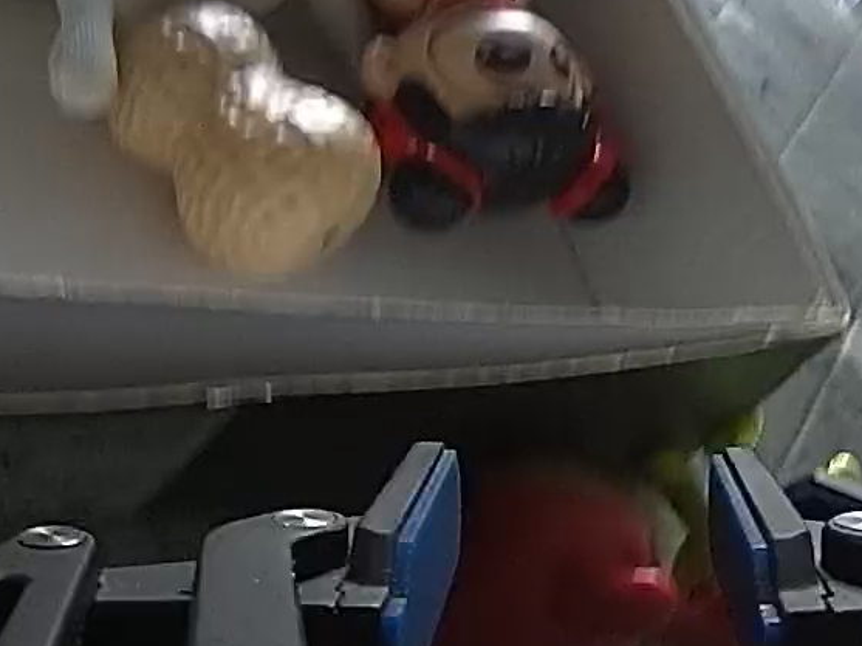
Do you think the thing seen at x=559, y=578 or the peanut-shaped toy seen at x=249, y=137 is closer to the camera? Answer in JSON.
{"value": "thing seen at x=559, y=578"}
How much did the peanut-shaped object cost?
Can't tell from the photo.
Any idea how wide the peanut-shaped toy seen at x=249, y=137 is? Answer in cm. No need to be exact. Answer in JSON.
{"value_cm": 4}
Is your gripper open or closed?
It's open.
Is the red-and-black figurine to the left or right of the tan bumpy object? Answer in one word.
Right
